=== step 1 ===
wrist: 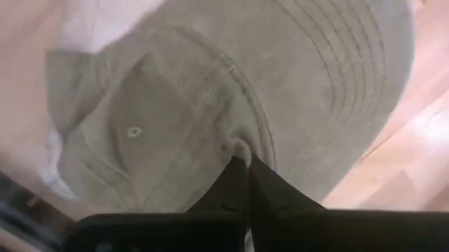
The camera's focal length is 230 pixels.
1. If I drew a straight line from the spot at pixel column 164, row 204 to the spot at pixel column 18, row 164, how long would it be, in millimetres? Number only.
115
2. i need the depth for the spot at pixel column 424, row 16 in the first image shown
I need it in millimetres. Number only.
195
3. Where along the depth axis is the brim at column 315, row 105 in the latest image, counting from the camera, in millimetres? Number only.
202
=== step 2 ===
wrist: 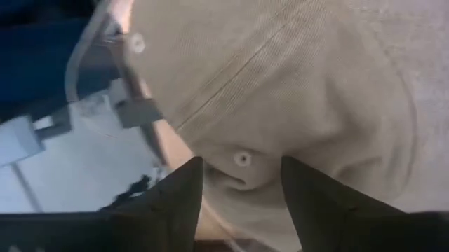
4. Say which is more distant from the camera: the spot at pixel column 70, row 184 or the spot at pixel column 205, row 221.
spot at pixel column 70, row 184
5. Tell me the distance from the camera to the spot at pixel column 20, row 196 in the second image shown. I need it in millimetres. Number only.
1375
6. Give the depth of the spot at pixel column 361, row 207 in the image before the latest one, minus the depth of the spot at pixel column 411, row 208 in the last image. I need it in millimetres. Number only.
131
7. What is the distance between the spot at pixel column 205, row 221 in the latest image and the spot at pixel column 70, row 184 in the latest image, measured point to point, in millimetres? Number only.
1246
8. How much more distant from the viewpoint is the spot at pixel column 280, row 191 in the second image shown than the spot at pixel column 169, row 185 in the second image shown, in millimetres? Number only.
44
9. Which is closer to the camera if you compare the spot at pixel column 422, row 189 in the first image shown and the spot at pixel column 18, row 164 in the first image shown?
spot at pixel column 18, row 164 in the first image shown
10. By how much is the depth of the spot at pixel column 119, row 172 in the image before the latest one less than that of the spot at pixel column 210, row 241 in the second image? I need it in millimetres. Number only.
114
